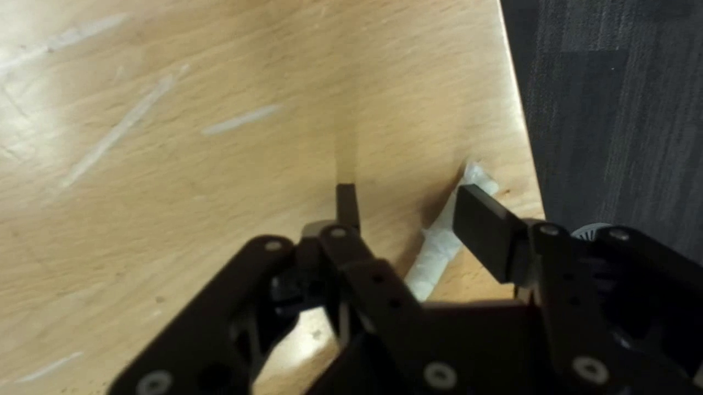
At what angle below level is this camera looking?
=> roughly 68°
